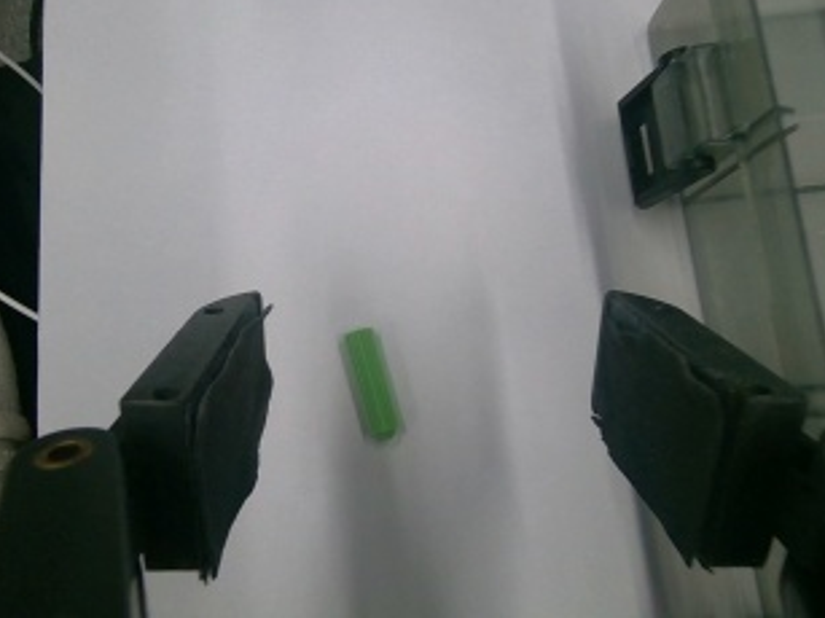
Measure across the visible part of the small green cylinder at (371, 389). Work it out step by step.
Actual size ≈ 2.5 cm
Edge pixels: (355, 329), (385, 438)
Apparent size = √((385 − 355)² + (438 − 329)²) = 113 px
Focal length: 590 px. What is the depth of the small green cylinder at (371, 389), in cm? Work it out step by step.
Depth = focal length × actual size ÷ apparent size = 590 × 2.5 ÷ 113 = 13.1 cm
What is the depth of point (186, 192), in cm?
14.8
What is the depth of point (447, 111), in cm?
14.9
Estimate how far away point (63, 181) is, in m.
0.149
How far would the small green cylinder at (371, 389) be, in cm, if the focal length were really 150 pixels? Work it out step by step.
Depth = focal length × actual size ÷ apparent size = 150 × 2.5 ÷ 113 = 3.3 cm
